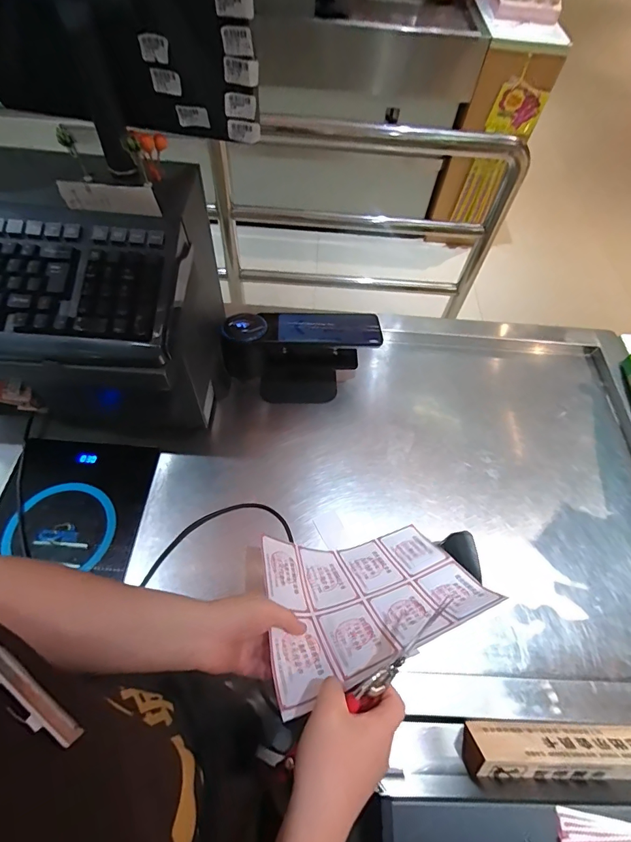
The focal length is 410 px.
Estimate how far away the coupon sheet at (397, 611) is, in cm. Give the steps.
Edge pixels: (268, 597), (504, 597)
True size ≈ 26.2 cm
Apparent size = 504 − 268 = 236 px
Depth = focal length × true size / apparent size = 410 × 26.2 / 236 = 45.5 cm
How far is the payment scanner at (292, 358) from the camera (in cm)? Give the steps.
Edge pixels: (220, 341), (383, 341)
True size ≈ 26.1 cm
Apparent size = 383 − 220 = 163 px
Depth = focal length × true size / apparent size = 410 × 26.1 / 163 = 65.7 cm
